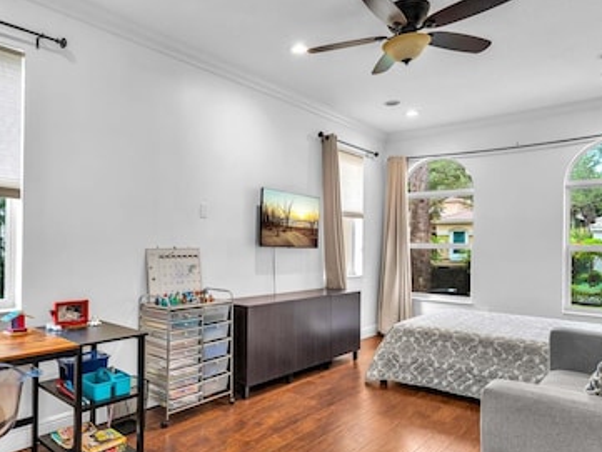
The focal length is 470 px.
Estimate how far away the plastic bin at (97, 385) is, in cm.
252.7
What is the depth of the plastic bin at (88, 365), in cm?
265.8
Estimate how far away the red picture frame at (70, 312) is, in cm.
278.9
